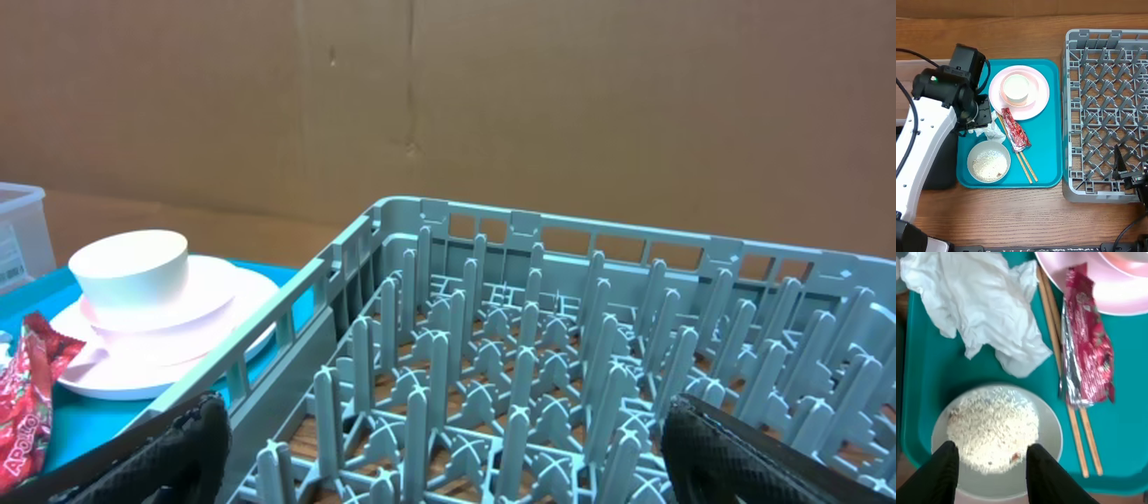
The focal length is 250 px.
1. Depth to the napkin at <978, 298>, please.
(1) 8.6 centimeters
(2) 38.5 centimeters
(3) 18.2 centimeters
(3)
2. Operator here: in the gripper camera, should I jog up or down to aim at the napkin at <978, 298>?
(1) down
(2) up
(2)
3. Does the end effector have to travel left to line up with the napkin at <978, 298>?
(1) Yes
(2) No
(1)
